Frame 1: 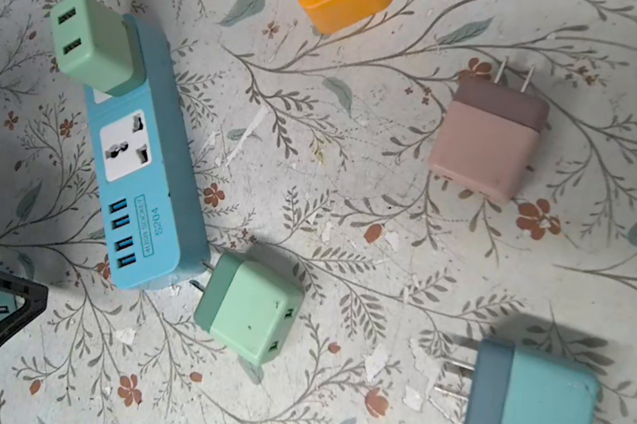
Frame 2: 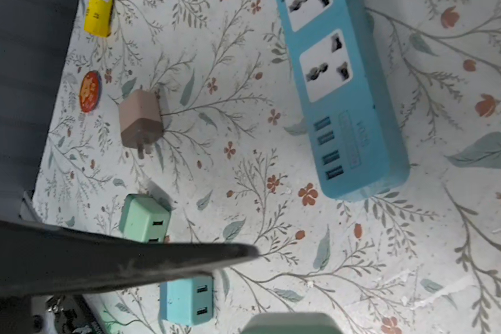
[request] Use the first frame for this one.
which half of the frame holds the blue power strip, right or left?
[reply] Left.
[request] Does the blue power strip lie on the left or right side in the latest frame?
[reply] Right.
